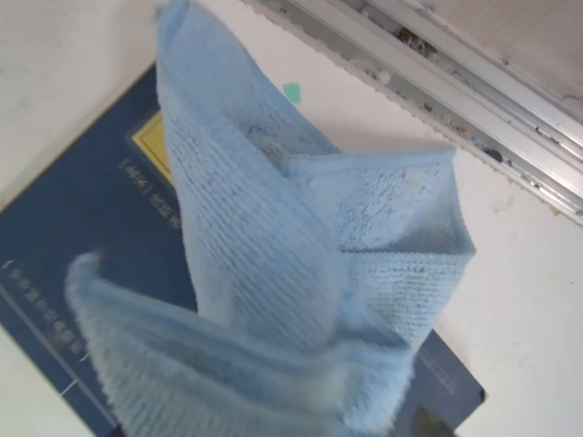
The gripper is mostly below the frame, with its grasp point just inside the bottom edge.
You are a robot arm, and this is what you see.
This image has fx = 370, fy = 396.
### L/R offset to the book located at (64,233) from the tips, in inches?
3.5 in left

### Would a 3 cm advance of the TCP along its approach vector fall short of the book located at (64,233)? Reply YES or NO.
YES

